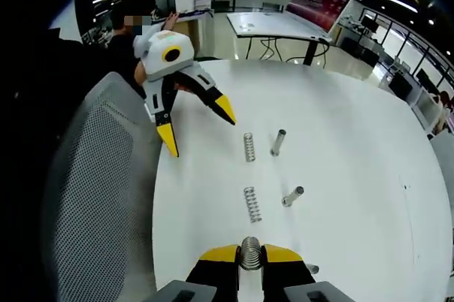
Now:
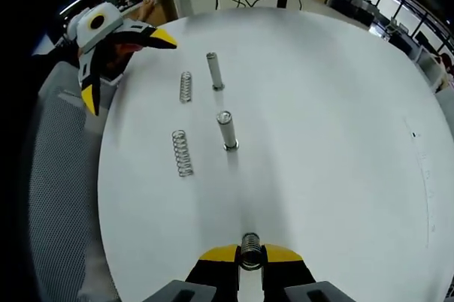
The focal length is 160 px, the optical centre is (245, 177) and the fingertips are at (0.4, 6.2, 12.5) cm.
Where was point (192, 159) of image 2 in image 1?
[259, 209]
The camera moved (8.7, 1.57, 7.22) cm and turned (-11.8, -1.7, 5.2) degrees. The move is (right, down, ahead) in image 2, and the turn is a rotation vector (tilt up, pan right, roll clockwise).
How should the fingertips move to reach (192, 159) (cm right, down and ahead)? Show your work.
Match in image 1: (259, 209)
Lens distortion: small
With the camera's turn undone = (259, 209) rotated by (11.8, 1.7, -5.2) degrees = (265, 174)
Parallax in x = 265 − 192 = 73 px
Pixels from centre = 265 − 245 = 20 px
Depth = (focal length × move right − pixels from centre × move ahead) / parallax = (160 × 8.7 − 20 × 7.22) / 73 = (1392 − 144.4) / 73 = 1247.6 / 73 = 17.1 cm
Right of the camera ≈ -6.0 cm
Down from the camera ≈ -2.0 cm
Offset = (right, down, depth) − fingertips = (-6.0, -2.0, 17.1) − (0.4, 6.2, 12.5) = (-6.4, -8.2, 4.6) cm
Between the fingers? no
